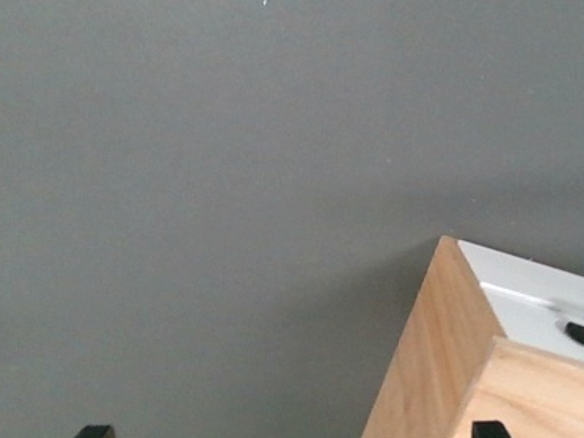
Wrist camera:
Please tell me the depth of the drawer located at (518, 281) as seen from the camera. ~463mm
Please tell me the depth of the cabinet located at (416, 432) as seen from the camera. ~433mm
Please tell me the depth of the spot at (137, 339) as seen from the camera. ~603mm
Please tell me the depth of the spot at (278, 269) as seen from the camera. ~570mm
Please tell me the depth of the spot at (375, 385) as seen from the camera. ~597mm
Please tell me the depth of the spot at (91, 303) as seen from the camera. ~596mm
